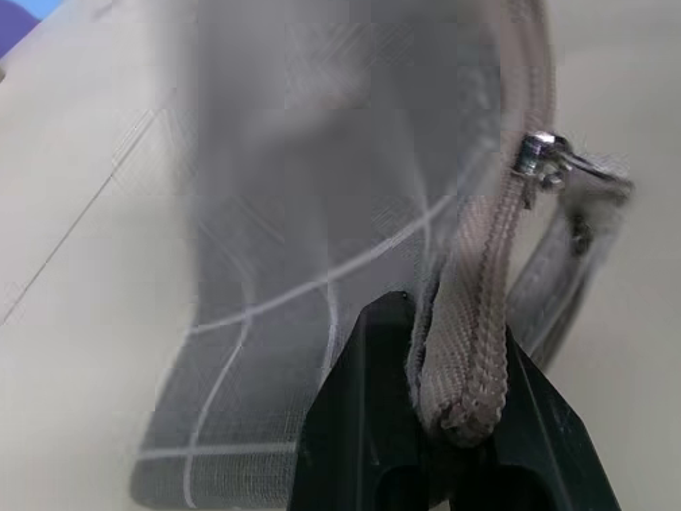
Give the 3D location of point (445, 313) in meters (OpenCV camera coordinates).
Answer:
(0.013, 0.007, 0.064)

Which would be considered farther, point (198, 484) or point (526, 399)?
point (198, 484)

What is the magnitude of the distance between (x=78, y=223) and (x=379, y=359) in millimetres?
238

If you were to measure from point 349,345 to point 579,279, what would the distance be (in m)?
0.062

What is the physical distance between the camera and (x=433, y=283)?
0.070m

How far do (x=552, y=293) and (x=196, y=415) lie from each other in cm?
9.6

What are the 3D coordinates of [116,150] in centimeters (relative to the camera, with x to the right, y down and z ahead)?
(-12.0, -5.7, 29.3)

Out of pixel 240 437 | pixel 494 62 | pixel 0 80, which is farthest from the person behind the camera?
pixel 0 80

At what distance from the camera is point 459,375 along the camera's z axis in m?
0.060

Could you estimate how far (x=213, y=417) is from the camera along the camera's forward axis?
0.454 feet

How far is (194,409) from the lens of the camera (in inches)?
5.70

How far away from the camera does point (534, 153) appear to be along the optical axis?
0.074 meters

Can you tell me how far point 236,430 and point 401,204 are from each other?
6.8cm

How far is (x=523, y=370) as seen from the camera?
0.065 metres

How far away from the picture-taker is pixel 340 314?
0.406ft

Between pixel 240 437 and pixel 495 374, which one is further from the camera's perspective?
pixel 240 437

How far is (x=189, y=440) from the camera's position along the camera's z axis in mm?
139

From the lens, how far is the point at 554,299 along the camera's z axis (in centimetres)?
10.8

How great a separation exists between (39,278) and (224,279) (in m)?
0.127

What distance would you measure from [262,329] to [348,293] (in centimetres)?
3.3

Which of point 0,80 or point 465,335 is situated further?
point 0,80

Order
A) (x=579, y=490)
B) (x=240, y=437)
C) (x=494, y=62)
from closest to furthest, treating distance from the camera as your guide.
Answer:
(x=579, y=490) → (x=494, y=62) → (x=240, y=437)

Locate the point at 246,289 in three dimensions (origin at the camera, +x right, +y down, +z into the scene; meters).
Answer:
(-0.028, 0.010, 0.160)
